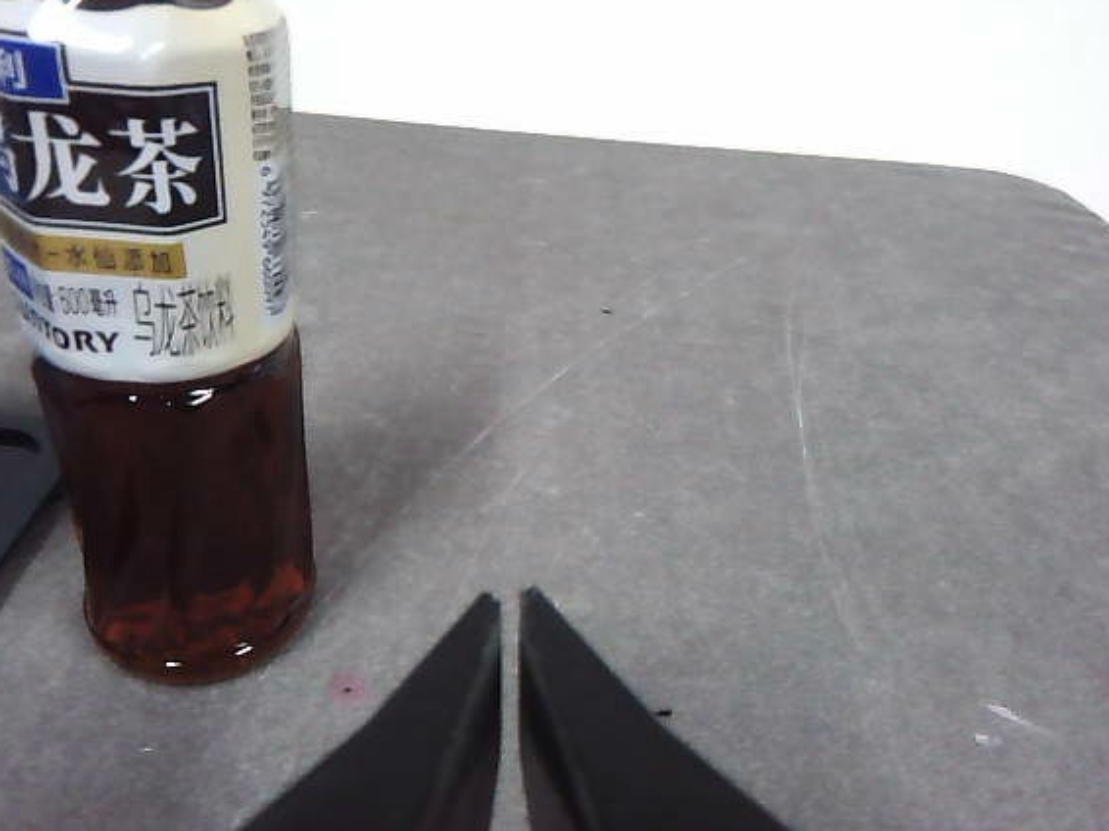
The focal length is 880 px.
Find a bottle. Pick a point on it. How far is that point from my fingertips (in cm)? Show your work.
Where the fingertips would meet: pixel (512, 620), depth ≈ 12.3 cm
Bottle: pixel (126, 63), depth ≈ 15.5 cm
Forward = object depth - fingertip depth = 15.5 - 12.3 = 3.2 cm
Right of the fingertips ≈ -6.7 cm
Down from the fingertips ≈ -9.0 cm
Straight-line distance = sqrt(forward^2 + right^2 + down^2) = sqrt(3.2^2 + (-6.7)^2 + (-9.0)^2) = 11.7 cm
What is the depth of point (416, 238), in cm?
50.1
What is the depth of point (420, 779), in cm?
7.6
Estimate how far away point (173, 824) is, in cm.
21.1
